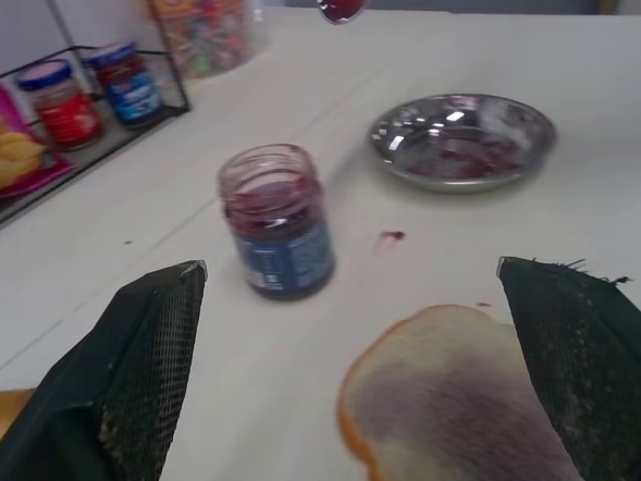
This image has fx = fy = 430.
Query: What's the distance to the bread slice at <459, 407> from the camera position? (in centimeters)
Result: About 18.3cm from the camera.
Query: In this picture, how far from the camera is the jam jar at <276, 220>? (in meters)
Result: Approximately 0.217m.
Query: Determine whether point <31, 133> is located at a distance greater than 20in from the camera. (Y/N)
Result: N
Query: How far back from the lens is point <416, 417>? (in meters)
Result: That's 0.183m.
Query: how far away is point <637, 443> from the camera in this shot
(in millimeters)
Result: Maybe 61mm.
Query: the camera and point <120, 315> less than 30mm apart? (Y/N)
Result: N
